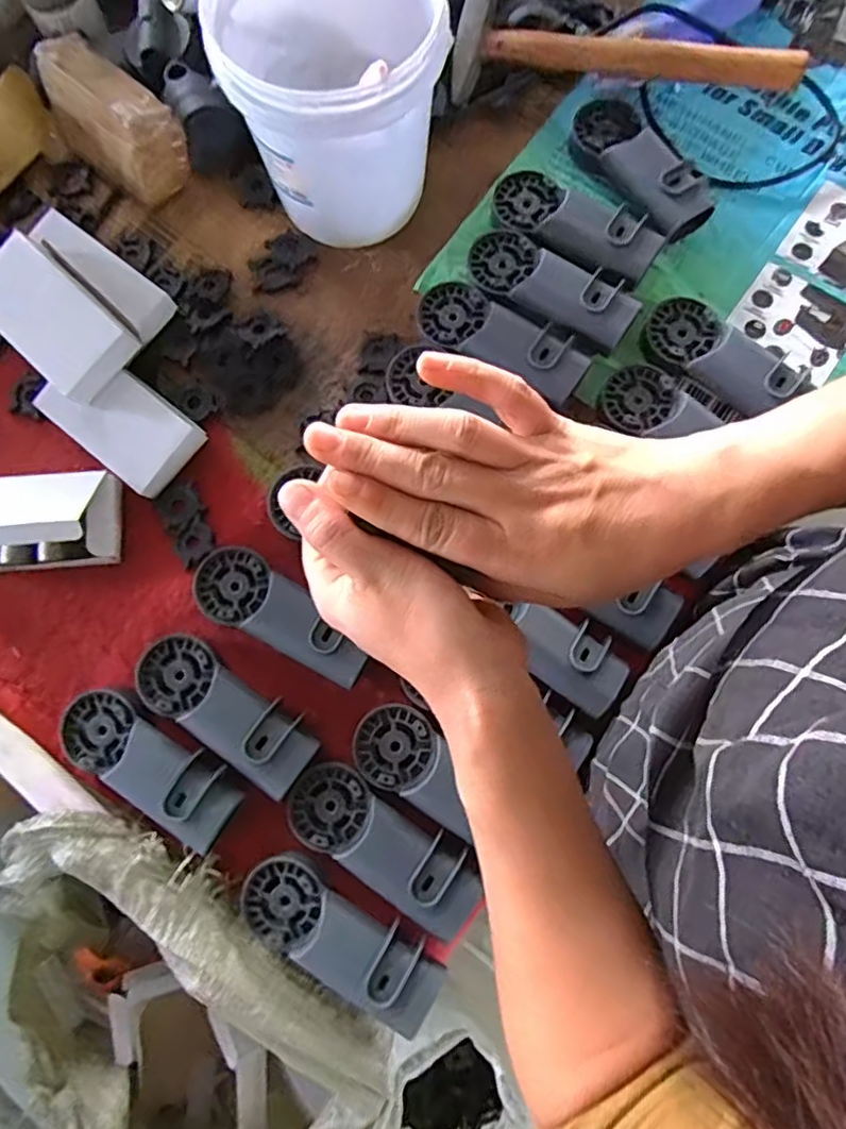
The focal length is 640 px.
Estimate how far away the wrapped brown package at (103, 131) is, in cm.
58.2
